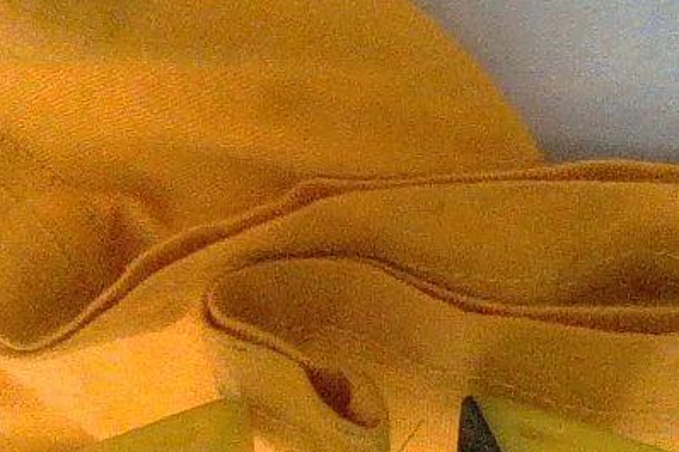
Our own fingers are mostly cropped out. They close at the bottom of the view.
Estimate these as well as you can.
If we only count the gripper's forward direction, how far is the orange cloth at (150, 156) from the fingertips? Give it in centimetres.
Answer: About 1.7 centimetres.
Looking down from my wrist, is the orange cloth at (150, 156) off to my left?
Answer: Yes.
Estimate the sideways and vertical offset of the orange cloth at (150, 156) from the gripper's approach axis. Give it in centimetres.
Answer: Left 2.9 centimetres, up 3.4 centimetres.
